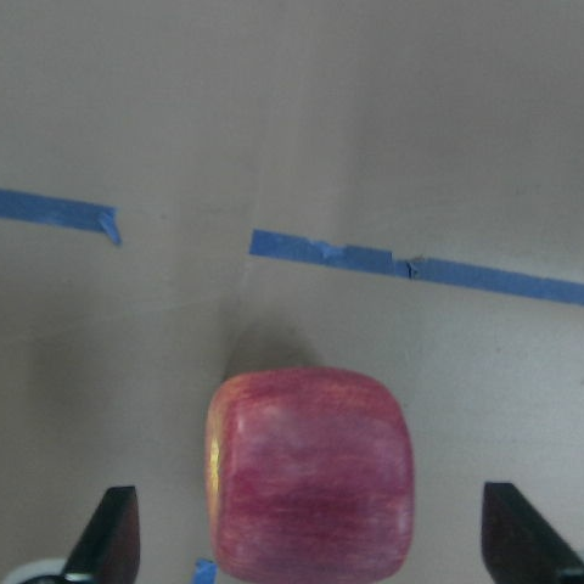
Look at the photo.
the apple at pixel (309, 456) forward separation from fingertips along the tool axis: 2.7 centimeters
